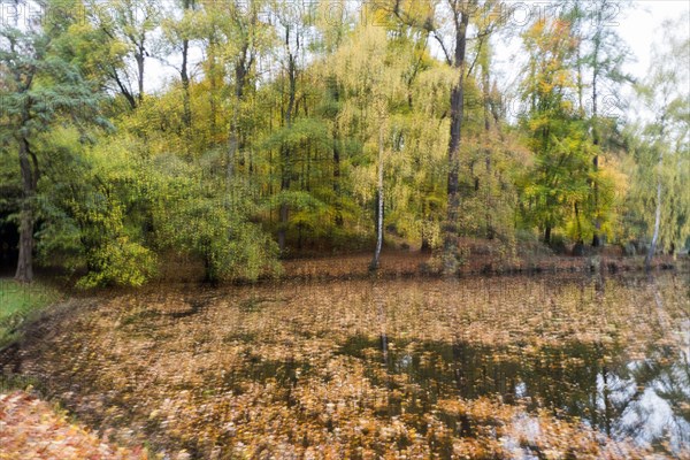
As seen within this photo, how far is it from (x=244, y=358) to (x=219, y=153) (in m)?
11.9

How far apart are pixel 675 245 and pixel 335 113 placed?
19.9 meters

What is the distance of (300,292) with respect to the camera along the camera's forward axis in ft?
56.4

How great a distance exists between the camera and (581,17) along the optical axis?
24703mm

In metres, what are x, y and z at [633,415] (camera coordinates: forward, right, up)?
(6.91, 4.41, -2.84)

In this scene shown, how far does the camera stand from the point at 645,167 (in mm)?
23500

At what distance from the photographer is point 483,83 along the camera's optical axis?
26359mm

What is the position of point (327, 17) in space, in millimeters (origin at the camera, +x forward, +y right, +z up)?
(21594, -853, 10151)

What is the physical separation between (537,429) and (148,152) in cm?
1675

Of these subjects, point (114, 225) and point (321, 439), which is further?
point (114, 225)

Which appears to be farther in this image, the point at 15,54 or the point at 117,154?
the point at 117,154

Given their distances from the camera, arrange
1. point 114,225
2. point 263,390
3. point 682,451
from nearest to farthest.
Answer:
1. point 682,451
2. point 263,390
3. point 114,225

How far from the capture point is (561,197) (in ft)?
74.8

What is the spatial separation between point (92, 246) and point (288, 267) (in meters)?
8.51

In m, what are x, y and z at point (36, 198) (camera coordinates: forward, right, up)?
(15.43, -10.56, 1.08)

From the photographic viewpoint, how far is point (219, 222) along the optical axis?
17.0 metres

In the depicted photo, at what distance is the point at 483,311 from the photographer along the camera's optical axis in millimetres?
14000

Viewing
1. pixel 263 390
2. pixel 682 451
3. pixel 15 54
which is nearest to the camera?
pixel 682 451

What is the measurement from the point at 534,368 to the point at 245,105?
53.6 ft

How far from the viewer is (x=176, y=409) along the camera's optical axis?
23.1ft

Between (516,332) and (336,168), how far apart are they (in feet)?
49.1

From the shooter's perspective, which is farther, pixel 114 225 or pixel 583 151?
pixel 583 151

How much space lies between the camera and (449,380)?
8203 mm
